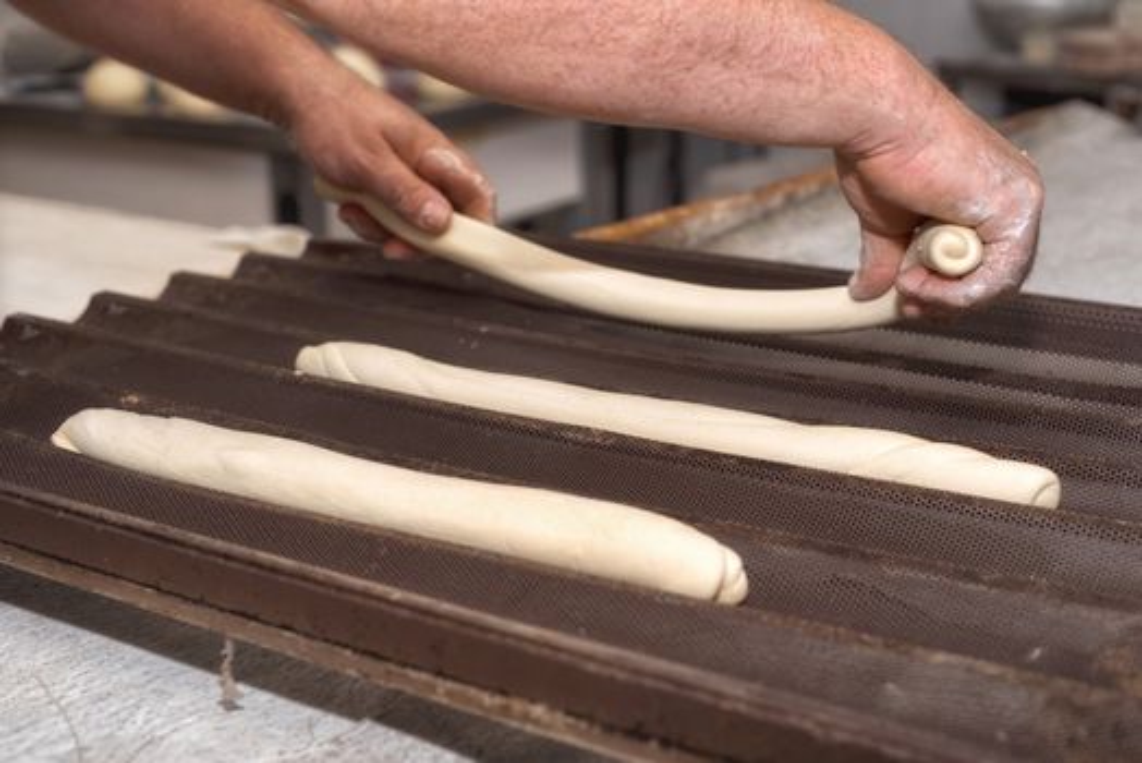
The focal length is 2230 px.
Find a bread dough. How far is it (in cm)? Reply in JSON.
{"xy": [689, 421], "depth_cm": 108.4}
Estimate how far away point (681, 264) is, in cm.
131.0
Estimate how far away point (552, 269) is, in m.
1.234
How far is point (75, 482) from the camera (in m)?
1.048
